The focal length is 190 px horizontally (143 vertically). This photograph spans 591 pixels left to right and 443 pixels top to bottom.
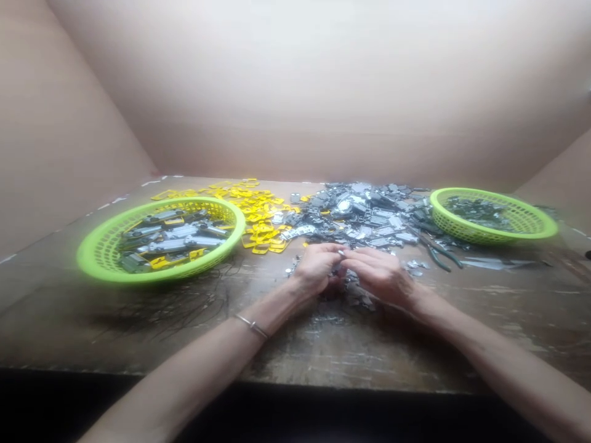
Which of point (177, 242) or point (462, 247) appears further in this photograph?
point (462, 247)

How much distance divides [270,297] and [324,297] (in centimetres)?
10.3

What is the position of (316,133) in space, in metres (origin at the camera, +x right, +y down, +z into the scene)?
(0.067, -0.356, 0.583)

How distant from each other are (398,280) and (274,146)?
59.6 centimetres

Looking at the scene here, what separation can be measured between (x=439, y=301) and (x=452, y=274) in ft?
0.487

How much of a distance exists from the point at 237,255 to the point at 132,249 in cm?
15.8

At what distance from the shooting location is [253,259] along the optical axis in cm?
37.3

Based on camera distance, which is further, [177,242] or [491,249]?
[491,249]

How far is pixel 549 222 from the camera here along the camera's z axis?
0.332 meters

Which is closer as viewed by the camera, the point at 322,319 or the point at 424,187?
the point at 322,319

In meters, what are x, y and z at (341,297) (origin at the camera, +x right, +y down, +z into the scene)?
(0.072, 0.158, 0.296)

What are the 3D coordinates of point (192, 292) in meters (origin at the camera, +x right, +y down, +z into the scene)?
(-0.159, 0.147, 0.322)

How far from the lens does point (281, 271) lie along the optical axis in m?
0.347

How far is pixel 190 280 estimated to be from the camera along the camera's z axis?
1.115 ft

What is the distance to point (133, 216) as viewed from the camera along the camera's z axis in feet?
1.252

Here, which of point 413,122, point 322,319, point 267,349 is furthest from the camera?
point 413,122

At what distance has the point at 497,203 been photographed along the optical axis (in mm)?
430

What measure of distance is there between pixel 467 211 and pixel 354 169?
353mm

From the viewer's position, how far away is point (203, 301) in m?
0.307

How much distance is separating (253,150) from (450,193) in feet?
1.948

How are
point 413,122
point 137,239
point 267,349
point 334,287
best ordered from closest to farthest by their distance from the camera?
point 267,349 → point 334,287 → point 137,239 → point 413,122

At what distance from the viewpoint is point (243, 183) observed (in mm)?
634

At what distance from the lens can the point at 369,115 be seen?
1.776 ft
